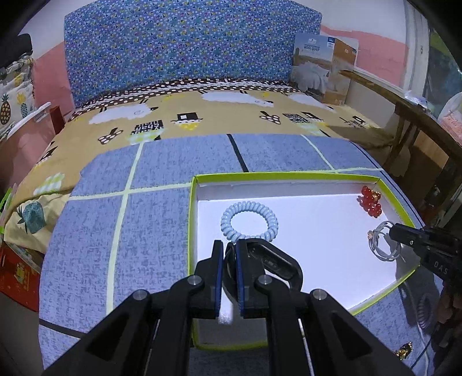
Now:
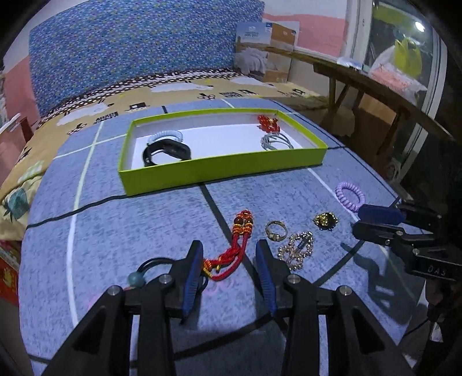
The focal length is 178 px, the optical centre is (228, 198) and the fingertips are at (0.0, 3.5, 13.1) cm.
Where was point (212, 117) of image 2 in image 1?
[307, 185]
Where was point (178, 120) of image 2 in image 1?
[263, 185]
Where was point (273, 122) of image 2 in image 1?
[377, 199]
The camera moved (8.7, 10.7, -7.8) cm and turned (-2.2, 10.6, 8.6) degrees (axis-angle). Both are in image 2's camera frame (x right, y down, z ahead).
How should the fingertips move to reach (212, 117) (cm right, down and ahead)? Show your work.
Same point in image 1: (307, 185)
Lens distortion: too large to triangulate
Depth ≈ 29.3 cm
Right of the camera ≈ -2.8 cm
Down from the camera ≈ -14.4 cm
From the fingertips = (right, down, depth) - fingertips = (-2.8, -14.4, 29.3) - (0.0, 3.5, 13.1) = (-2.8, -17.9, 16.2) cm
If I closed now, would that point be between the fingertips? no
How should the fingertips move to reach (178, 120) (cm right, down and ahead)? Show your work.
Same point in image 1: (263, 185)
Lens distortion: too large to triangulate
Depth ≈ 27.4 cm
Right of the camera ≈ -8.5 cm
Down from the camera ≈ -13.3 cm
From the fingertips = (right, down, depth) - fingertips = (-8.5, -13.3, 27.4) - (0.0, 3.5, 13.1) = (-8.5, -16.8, 14.3) cm
If I closed now, would that point be between the fingertips? no
